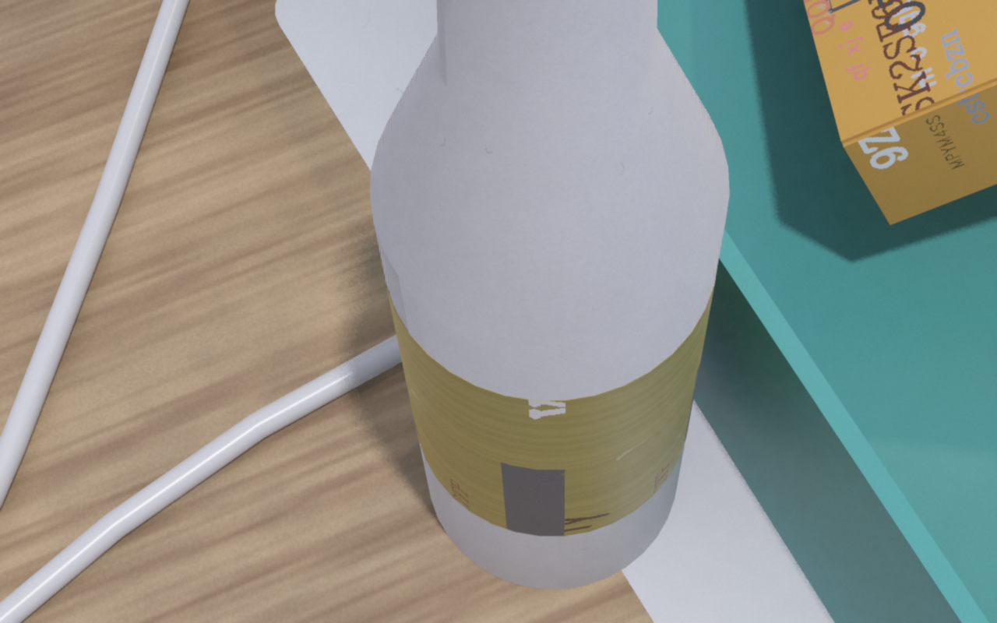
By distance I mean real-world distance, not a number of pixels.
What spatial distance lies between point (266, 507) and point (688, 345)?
0.144 meters

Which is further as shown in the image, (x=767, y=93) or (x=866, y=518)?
(x=767, y=93)

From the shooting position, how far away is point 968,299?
42.2 cm

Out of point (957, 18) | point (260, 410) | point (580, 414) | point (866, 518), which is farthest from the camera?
point (260, 410)

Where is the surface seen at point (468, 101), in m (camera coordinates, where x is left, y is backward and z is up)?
(0.004, -0.242, 0.030)

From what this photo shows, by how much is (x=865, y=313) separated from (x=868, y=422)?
0.029 meters

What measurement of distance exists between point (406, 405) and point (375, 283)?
0.035 metres

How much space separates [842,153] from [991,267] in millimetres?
48

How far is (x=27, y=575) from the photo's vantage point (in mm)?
403

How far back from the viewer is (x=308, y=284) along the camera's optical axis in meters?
0.433

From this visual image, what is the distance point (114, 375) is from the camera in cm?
42.4

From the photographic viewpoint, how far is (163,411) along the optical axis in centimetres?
42.0

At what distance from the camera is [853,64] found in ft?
1.249

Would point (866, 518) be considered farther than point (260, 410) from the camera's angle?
No

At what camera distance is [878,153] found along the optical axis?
37.3 cm

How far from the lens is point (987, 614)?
388 mm

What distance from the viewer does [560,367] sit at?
0.921 ft

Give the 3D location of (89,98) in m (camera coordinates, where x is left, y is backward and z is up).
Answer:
(0.110, -0.460, 0.057)

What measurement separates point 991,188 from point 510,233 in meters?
0.218

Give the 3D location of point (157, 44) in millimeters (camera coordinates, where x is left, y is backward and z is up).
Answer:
(91, -458, 72)

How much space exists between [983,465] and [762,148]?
9.9 centimetres

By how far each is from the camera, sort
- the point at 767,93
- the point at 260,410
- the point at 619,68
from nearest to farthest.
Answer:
the point at 619,68 < the point at 260,410 < the point at 767,93
